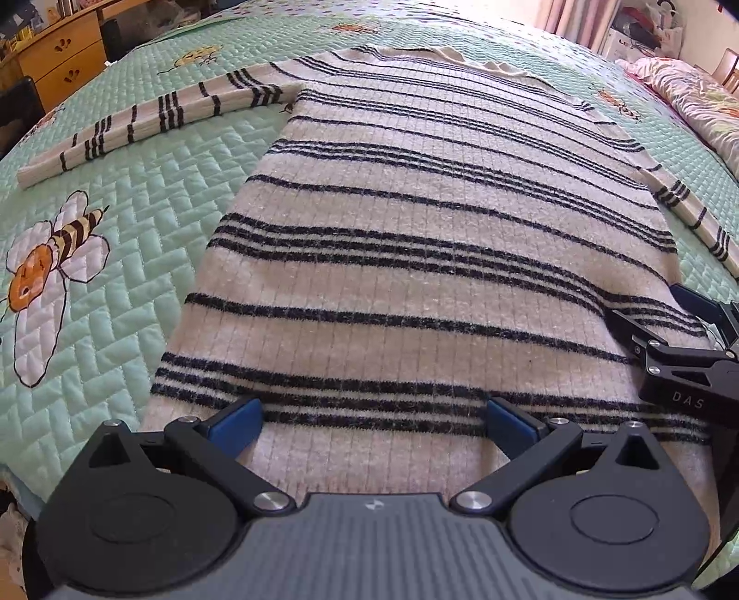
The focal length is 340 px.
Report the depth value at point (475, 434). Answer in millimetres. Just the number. 145
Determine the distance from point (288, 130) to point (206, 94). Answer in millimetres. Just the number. 178
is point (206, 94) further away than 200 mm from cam Yes
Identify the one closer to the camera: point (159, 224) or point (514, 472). point (514, 472)
